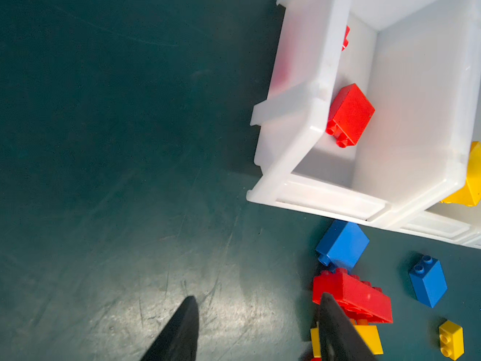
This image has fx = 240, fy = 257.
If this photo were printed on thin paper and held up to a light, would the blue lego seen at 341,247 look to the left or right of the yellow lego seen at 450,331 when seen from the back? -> right
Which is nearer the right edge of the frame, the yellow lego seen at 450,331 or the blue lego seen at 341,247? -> the yellow lego
